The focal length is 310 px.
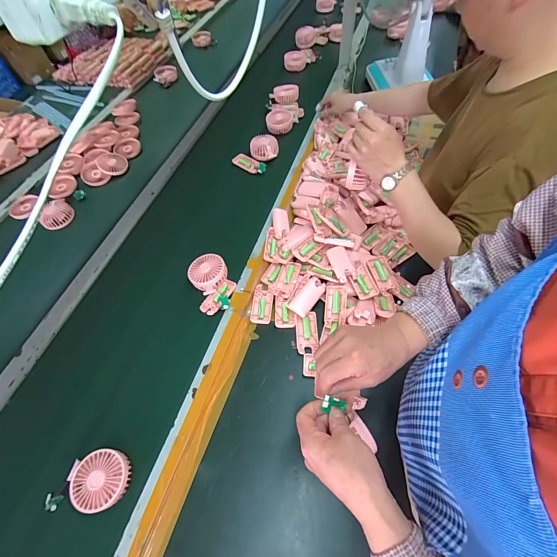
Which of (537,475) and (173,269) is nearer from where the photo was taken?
(537,475)

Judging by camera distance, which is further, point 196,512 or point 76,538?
point 76,538

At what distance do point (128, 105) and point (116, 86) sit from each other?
206mm

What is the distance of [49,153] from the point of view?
3.607 feet

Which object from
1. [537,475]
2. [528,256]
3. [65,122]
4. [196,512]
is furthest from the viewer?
[65,122]

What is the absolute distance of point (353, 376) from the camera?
344mm

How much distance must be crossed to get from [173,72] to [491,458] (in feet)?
5.403

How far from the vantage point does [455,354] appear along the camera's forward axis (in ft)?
0.930

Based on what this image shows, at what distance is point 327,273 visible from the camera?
708 mm

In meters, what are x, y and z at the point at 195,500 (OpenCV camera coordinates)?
(-0.143, 0.382, 0.529)

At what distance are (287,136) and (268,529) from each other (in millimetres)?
1064

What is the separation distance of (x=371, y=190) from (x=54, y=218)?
909 mm

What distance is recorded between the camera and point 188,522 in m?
0.512

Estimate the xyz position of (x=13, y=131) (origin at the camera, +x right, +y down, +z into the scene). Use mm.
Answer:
(-968, -537, 1120)

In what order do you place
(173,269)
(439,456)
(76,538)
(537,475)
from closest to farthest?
(537,475), (439,456), (76,538), (173,269)

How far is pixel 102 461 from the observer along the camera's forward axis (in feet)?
1.750

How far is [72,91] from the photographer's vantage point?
52.64 inches

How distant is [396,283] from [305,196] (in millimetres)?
336

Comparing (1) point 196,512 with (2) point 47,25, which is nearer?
(2) point 47,25

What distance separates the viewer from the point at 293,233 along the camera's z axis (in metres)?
0.785

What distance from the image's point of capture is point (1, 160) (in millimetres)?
1023

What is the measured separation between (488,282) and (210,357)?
20.05 inches

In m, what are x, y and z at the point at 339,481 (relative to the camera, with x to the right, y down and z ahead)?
(0.058, 0.195, 0.294)
